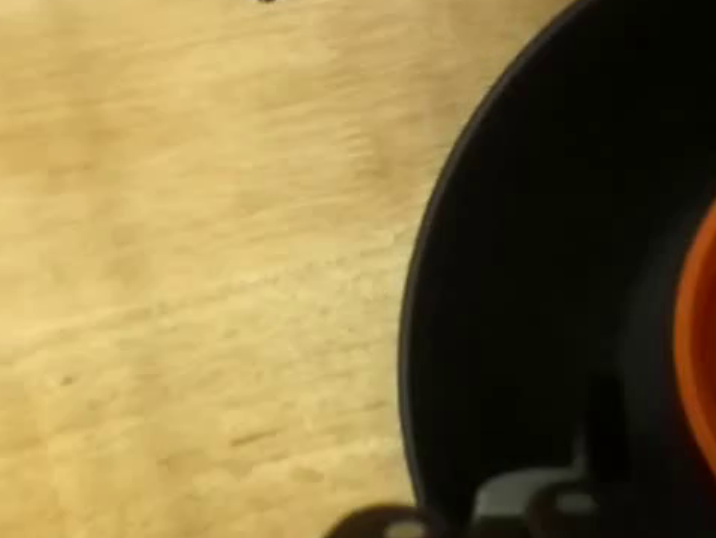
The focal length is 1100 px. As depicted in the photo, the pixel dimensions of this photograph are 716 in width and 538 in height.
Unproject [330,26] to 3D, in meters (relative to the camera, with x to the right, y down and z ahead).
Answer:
(-0.006, -0.059, 0.278)

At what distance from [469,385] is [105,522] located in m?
0.113

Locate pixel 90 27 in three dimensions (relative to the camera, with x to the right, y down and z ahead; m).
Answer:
(-0.063, -0.059, 0.293)

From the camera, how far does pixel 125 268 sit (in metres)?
0.288

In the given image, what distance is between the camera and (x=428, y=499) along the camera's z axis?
0.671ft

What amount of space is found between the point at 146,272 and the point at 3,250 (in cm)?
3.6

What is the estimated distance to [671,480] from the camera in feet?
0.815

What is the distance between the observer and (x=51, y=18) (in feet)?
0.969

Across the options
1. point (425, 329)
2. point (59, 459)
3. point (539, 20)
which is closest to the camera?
point (425, 329)

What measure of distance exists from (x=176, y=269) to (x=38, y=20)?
0.071 m

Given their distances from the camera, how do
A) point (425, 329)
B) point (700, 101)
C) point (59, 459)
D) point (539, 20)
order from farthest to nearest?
point (59, 459) → point (539, 20) → point (700, 101) → point (425, 329)

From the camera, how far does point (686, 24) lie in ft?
0.693

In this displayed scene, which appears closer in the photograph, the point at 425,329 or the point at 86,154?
the point at 425,329

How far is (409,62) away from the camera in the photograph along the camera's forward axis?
0.895 ft

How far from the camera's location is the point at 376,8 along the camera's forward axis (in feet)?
0.904

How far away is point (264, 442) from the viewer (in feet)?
0.908

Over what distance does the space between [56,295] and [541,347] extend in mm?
125

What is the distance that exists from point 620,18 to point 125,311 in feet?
0.478

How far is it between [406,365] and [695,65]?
88 mm

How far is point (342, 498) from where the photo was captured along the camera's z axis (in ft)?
0.891

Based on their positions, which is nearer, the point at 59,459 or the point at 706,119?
the point at 706,119

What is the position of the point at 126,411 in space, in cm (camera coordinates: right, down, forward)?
(-5.5, 3.5, 28.6)

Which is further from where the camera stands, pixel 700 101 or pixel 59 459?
pixel 59 459
